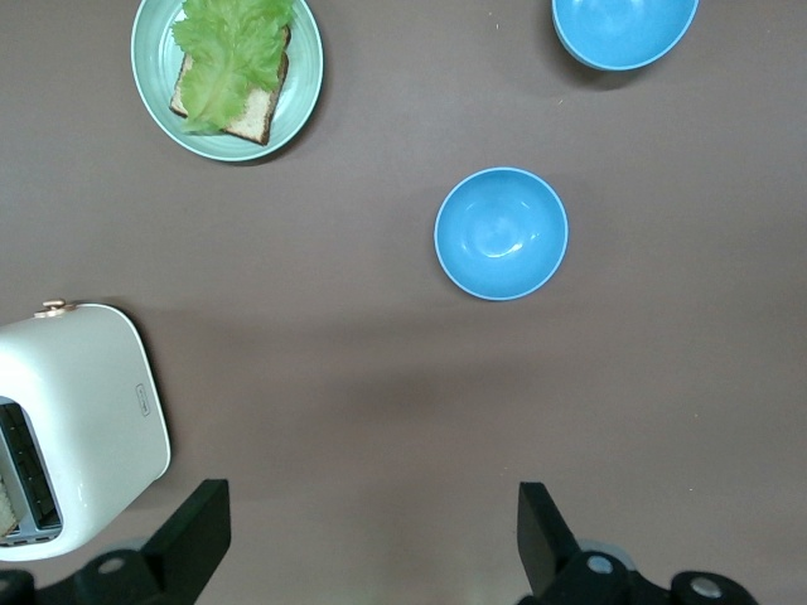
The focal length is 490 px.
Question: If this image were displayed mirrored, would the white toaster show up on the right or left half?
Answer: Right

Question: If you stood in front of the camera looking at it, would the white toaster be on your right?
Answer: Yes

